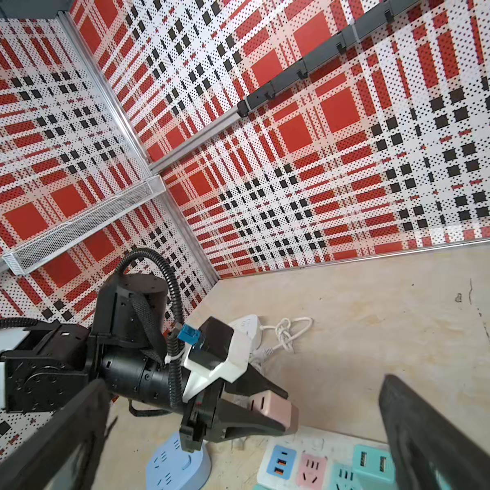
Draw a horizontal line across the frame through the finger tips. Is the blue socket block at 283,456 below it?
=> Yes
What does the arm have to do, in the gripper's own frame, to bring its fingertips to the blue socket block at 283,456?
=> Right 57 mm, down 312 mm, forward 144 mm
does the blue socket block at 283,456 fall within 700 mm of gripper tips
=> Yes
